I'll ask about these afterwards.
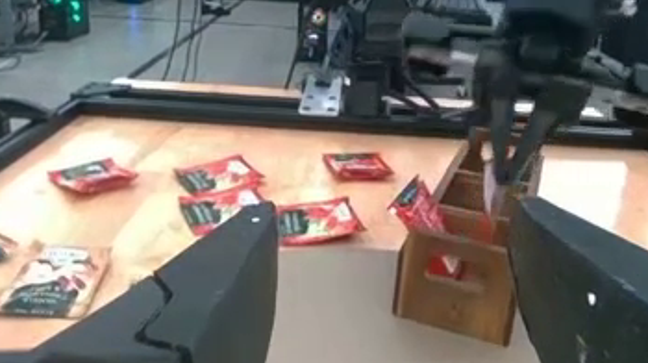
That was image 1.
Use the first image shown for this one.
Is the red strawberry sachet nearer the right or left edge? right
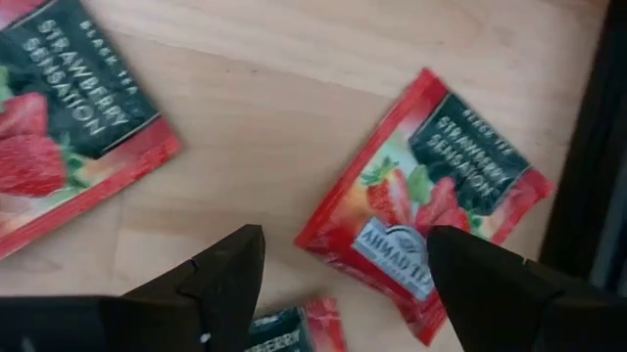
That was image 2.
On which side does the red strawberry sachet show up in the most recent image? right
